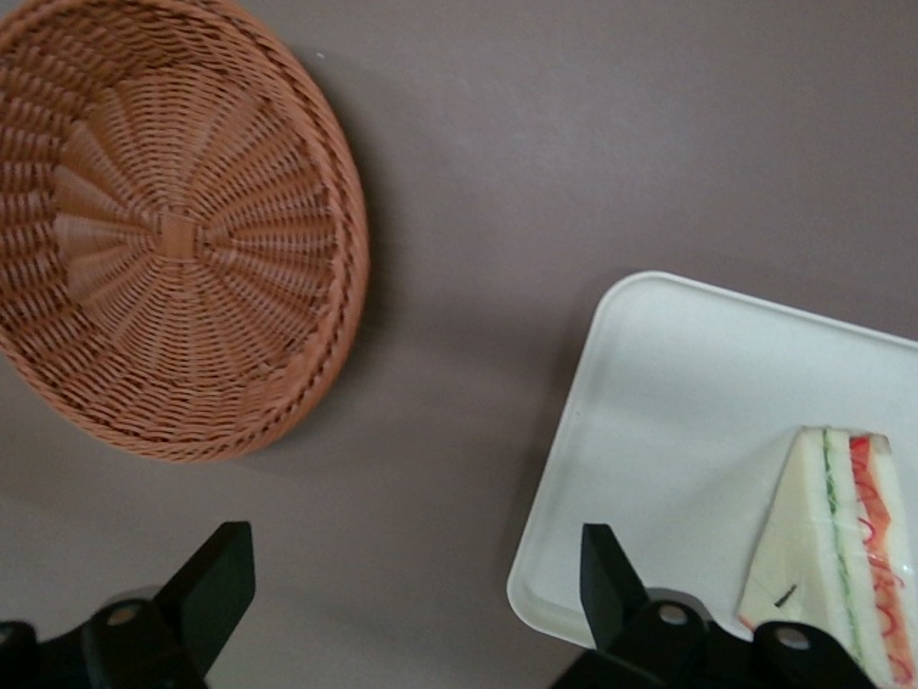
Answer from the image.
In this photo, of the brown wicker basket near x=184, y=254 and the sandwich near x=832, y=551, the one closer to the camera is the sandwich.
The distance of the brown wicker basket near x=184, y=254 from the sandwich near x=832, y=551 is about 43.6 cm.
